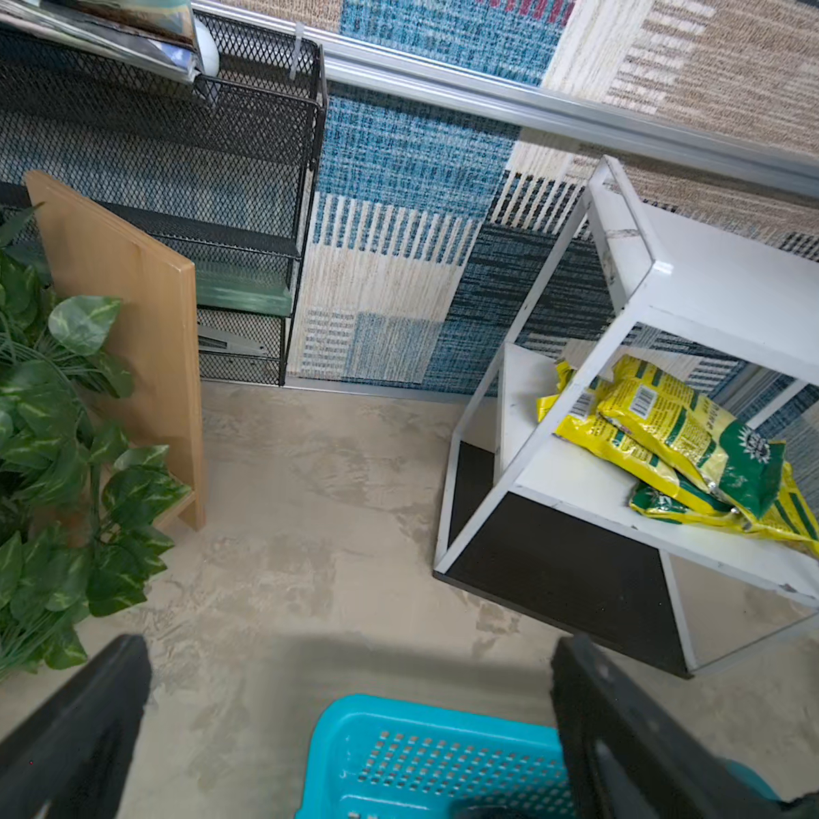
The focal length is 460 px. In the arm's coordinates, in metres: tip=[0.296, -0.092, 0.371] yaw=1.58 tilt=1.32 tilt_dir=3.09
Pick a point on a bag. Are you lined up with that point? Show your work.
Bag: pixel (674, 422)
Spot straight below the gripper: below the picture
Error right in the picture ≈ 0.307 m
Error up in the picture ≈ 0.243 m
Picture right, in the arm's axes = (cos(yaw), sin(yaw)) = (cos(1.58), sin(1.58)) = (-0.009, 1.000)
Picture up, in the arm's axes = (-sin(yaw), cos(yaw)) = (-1.000, -0.009)
Move = error right × picture right + error up × picture up = 0.307 × (-0.009, 1.000) + 0.243 × (-1.000, -0.009) = (-0.246, 0.305) m
New position = tip + move = (0.296, -0.092) + (-0.246, 0.305) = (0.050, 0.213) m
Distance to move = √((-0.246)² + 0.305²) = 0.392 m
Lined up (within 0.02 m)? 0.392 ≥ 0.02, so no
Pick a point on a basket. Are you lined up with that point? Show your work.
Basket: pixel (401, 760)
Spot straight below the gripper: below the picture
Error right in the picture ≈ 0.104 m
Error up in the picture ≈ 0.049 m
Picture right, in the arm's axes = (cos(yaw), sin(yaw)) = (cos(1.58), sin(1.58)) = (-0.009, 1.000)
Picture up, in the arm's axes = (-sin(yaw), cos(yaw)) = (-1.000, -0.009)
Move = error right × picture right + error up × picture up = 0.104 × (-0.009, 1.000) + 0.049 × (-1.000, -0.009) = (-0.050, 0.104) m
New position = tip + move = (0.296, -0.092) + (-0.050, 0.104) = (0.246, 0.012) m
Distance to move = √((-0.050)² + 0.104²) = 0.115 m
Lined up (within 0.02 m)? 0.115 ≥ 0.02, so no
